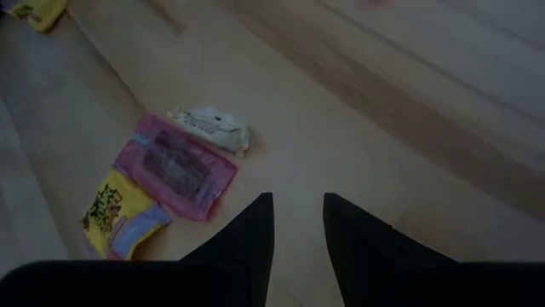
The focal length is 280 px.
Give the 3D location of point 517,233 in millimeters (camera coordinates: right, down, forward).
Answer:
(122, 39, 138)

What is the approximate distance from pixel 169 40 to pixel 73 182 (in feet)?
0.538

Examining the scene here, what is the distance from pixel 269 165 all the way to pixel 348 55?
0.313 ft

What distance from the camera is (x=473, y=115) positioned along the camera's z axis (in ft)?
0.518

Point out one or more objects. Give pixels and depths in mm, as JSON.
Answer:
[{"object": "pink flat packet", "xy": [174, 174], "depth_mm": 218}, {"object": "yellow wrapper", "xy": [115, 217], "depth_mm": 210}]

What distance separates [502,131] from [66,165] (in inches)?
13.97

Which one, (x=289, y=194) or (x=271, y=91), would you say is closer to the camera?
(x=289, y=194)

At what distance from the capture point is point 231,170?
0.204 m

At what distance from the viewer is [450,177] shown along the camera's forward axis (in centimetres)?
15.4

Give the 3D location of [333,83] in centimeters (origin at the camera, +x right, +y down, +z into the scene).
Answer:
(4.1, -5.1, 19.4)

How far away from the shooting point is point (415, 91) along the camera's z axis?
17.3 centimetres

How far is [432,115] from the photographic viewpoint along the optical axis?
16.6 centimetres

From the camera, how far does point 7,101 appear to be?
34.5 cm

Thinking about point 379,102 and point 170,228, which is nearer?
point 379,102

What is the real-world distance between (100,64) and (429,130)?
1.048 feet

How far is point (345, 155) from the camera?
0.178m

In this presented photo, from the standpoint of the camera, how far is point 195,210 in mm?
205

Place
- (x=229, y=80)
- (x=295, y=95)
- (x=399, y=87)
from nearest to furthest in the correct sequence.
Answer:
(x=399, y=87) < (x=295, y=95) < (x=229, y=80)
